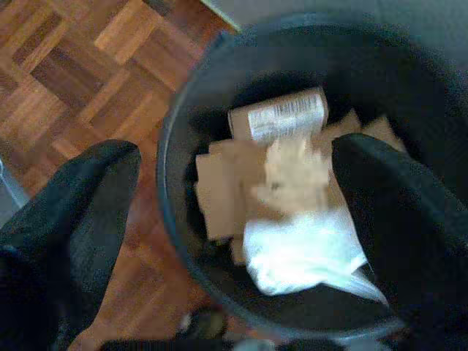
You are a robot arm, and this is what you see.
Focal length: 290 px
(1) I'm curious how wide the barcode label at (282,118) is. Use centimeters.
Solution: Around 4 centimeters, I'd say.
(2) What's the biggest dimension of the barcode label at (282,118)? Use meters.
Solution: It comes to about 0.09 meters.
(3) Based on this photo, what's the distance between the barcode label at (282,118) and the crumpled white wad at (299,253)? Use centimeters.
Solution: About 16 centimeters apart.
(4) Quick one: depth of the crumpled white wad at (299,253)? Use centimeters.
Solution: Maybe 30 centimeters.
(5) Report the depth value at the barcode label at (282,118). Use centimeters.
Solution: The depth is 35 centimeters.
